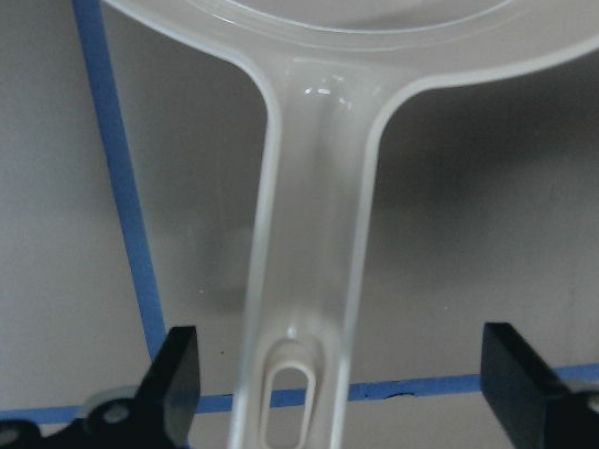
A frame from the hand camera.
Tell which is farther away: the spot at pixel <200, 267> or the spot at pixel <344, 360>.
The spot at pixel <200, 267> is further.
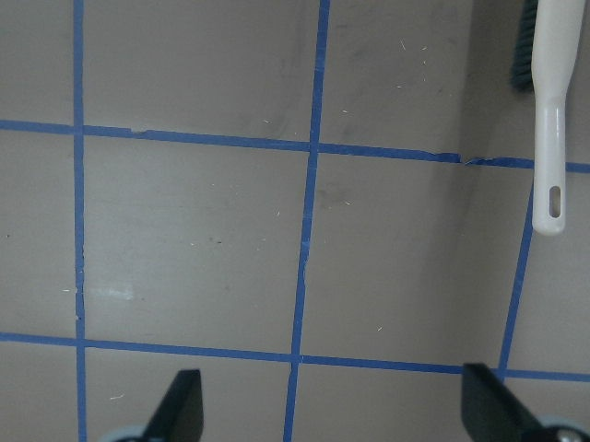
Tell which is farther away: the spot at pixel <561, 96> or the spot at pixel <412, 280>.
The spot at pixel <412, 280> is further.
